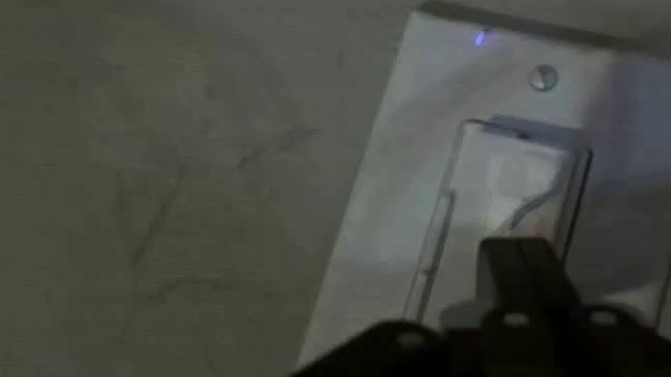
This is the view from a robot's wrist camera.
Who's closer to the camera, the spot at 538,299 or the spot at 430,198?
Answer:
the spot at 538,299
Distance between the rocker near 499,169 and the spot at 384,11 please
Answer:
2 inches
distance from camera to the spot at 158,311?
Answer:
8 inches
